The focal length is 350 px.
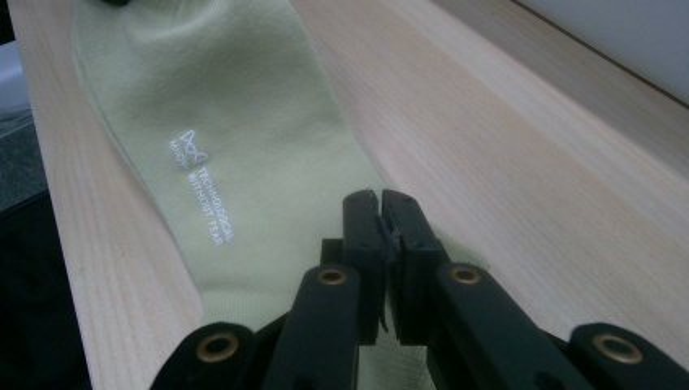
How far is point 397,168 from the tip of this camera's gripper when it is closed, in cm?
4.1

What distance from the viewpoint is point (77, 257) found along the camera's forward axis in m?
0.140

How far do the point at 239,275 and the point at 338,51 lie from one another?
0.126 meters

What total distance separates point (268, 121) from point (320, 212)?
44 millimetres

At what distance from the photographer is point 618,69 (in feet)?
0.526

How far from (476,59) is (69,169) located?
200mm

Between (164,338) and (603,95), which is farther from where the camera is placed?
(603,95)

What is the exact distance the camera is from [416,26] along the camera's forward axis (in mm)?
186

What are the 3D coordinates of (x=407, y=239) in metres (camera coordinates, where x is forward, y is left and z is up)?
(0.072, -0.013, -0.009)

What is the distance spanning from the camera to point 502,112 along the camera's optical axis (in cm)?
15.5

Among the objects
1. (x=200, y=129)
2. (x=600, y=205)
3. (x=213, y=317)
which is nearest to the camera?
(x=213, y=317)

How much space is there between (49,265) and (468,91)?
27.7 cm

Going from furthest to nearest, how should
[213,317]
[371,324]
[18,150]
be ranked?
[18,150] > [213,317] > [371,324]

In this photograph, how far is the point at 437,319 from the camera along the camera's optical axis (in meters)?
0.066

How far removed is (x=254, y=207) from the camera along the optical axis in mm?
127

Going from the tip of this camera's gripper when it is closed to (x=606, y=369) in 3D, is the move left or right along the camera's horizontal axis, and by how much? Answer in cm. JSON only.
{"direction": "right", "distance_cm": 2.8}

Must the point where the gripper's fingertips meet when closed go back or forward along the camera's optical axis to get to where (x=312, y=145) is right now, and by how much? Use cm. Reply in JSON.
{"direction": "forward", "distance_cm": 2.0}

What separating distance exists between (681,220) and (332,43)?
0.167 meters

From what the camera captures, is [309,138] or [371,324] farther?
[309,138]

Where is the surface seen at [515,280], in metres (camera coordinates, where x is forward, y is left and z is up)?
(0.121, -0.059, -0.029)

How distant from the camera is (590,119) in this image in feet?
0.490

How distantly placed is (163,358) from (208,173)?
0.069 metres

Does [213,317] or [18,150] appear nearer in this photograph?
[213,317]

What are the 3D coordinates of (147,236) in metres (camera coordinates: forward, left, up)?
(0.142, 0.080, -0.017)

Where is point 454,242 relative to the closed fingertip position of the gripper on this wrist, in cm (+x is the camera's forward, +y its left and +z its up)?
(1.6, -3.1, -1.1)

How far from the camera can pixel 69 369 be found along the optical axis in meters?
0.202

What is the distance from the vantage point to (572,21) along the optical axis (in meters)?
0.164
